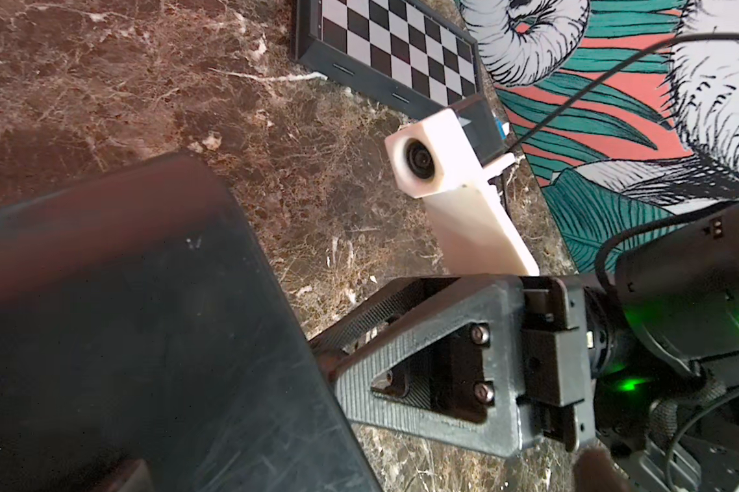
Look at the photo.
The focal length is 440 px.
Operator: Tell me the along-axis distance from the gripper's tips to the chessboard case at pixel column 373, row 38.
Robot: 41.5 cm from the fingertips.
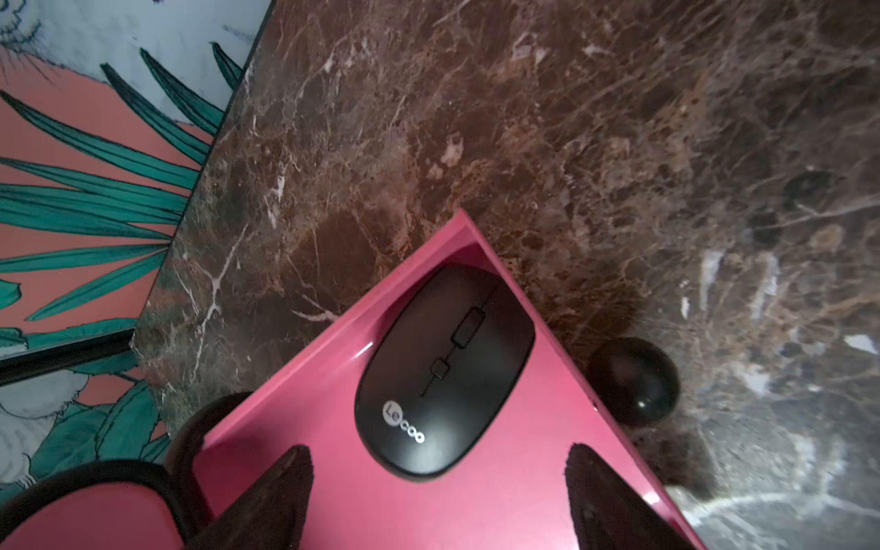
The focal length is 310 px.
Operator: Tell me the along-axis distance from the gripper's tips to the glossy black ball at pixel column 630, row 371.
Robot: 2.2 cm from the fingertips.
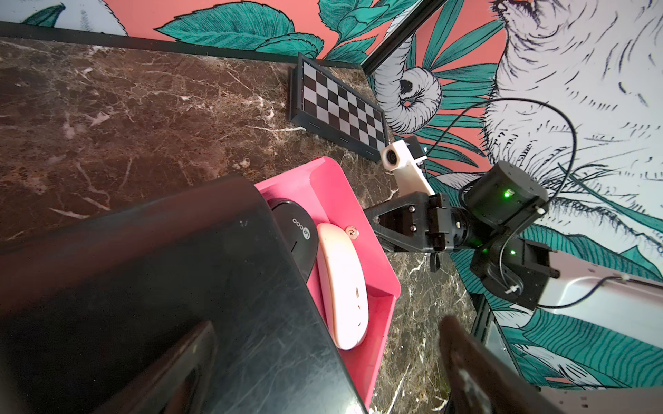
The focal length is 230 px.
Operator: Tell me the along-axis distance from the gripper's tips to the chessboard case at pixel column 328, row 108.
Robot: 40.9 cm from the fingertips.
